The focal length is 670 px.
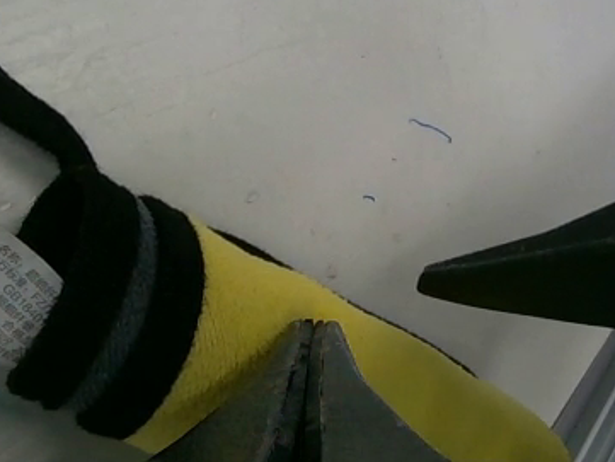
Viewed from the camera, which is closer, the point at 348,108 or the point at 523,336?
the point at 348,108

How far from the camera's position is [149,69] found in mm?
175

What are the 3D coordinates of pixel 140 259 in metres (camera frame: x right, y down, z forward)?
(-0.030, 0.005, 0.123)

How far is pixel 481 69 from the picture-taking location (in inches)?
10.60

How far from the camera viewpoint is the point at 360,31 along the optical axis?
0.743 feet

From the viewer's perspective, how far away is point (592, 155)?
0.32 meters

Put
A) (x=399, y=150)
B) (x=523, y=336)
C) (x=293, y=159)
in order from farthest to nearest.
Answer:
(x=523, y=336), (x=399, y=150), (x=293, y=159)

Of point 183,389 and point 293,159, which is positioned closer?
point 183,389

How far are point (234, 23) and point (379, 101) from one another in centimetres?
5.9

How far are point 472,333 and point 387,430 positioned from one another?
16.5 centimetres

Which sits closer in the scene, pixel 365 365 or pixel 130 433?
pixel 130 433

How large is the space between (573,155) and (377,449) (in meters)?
0.26

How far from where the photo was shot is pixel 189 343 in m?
0.13

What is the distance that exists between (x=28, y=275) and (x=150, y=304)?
0.072 feet

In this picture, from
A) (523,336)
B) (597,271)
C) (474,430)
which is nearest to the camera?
(597,271)

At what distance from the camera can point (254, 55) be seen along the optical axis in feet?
0.65

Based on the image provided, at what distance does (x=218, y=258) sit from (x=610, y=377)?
0.767 ft

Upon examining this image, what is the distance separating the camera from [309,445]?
8.5 centimetres

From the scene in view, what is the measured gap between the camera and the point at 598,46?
34.0cm

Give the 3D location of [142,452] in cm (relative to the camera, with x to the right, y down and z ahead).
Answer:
(-3.9, 5.3, 16.2)

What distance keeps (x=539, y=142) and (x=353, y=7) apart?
0.377 feet

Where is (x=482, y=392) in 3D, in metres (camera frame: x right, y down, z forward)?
(0.048, 0.044, 0.180)

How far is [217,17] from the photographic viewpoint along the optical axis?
0.625 ft
